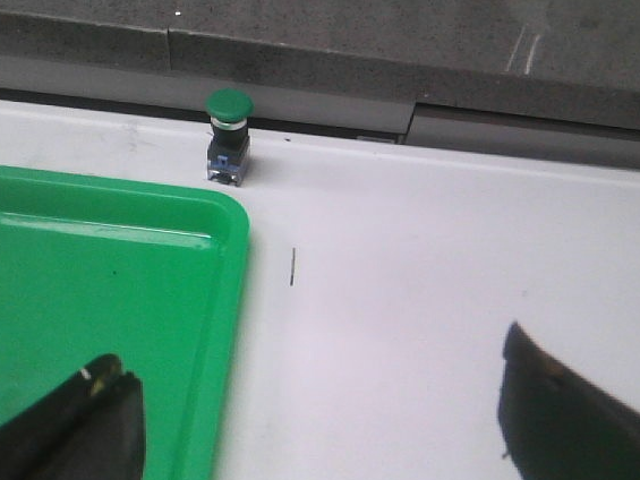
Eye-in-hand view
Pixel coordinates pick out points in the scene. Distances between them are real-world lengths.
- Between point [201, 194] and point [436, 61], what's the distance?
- 23.4 cm
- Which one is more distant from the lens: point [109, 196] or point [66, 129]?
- point [66, 129]
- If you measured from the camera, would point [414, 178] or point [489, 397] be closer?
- point [489, 397]
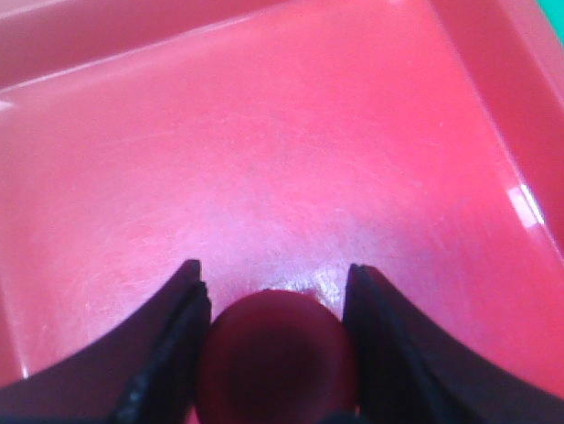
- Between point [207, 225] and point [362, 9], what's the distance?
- 12.6 cm
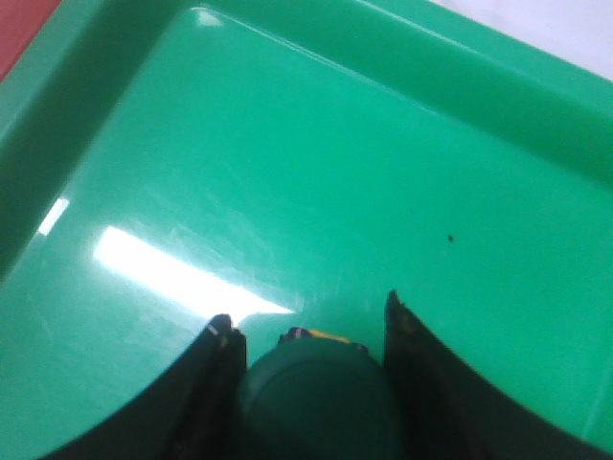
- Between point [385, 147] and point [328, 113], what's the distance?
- 2.8 cm
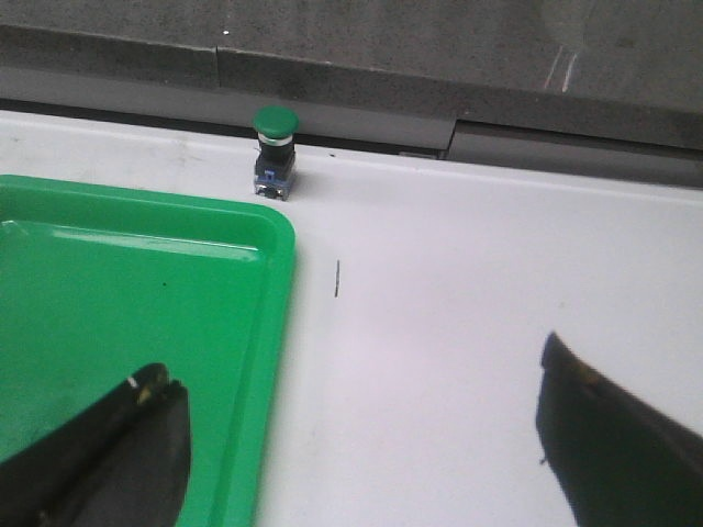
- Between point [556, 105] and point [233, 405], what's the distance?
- 37.9 cm
